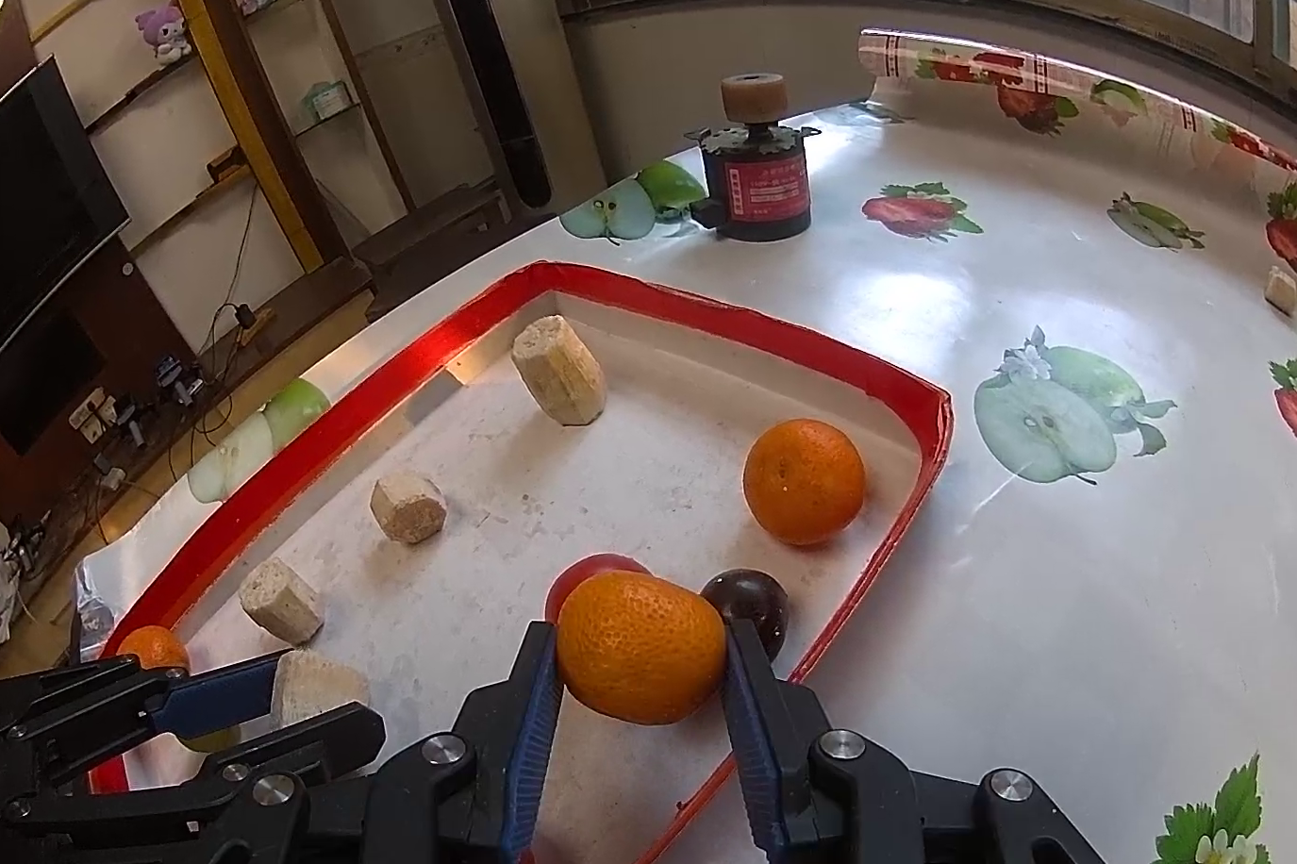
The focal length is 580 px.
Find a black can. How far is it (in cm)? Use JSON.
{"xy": [759, 185], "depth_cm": 27.2}
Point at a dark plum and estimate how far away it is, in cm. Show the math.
Location: (750, 605)
Edges: (723, 573), (786, 632)
Size in pixels = √((786 - 723)² + (632 - 573)²) = 86 px
Physical size ≈ 2.2 cm
Distance from the camera = focal length × physical size / size in pixels = 580 × 2.2 / 86 = 14.8 cm
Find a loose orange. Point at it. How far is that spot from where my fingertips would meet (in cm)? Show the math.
Where the fingertips would meet: at (641, 649), depth ≈ 12.9 cm
Loose orange: at (804, 482), depth ≈ 15.0 cm
Forward = object depth - fingertip depth = 15.0 - 12.9 = 2.1 cm
Right of the fingertips ≈ 4.3 cm
Down from the fingertips ≈ -3.8 cm
Distance = √(forward² + right² + down²) = √(2.1² + 4.3² + (-3.8)²) = 6.1 cm
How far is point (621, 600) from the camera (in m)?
0.111
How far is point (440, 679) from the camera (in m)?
0.164
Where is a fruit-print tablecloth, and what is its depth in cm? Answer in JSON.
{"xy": [1047, 642], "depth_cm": 12.9}
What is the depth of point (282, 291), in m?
1.680
